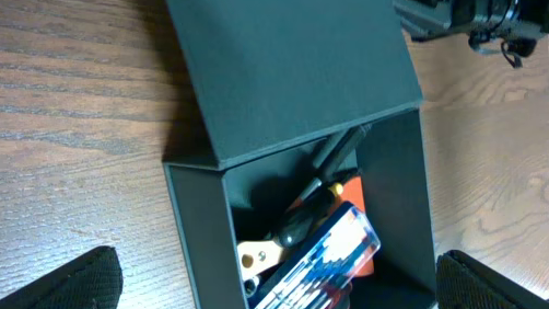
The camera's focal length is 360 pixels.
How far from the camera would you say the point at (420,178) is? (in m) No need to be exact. approximately 0.31 m
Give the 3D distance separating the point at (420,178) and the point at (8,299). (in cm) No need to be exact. approximately 30 cm
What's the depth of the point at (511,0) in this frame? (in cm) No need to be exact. approximately 31 cm
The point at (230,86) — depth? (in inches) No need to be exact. approximately 8 in
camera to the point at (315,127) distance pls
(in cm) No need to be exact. approximately 23 cm
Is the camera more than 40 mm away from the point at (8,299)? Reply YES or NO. YES
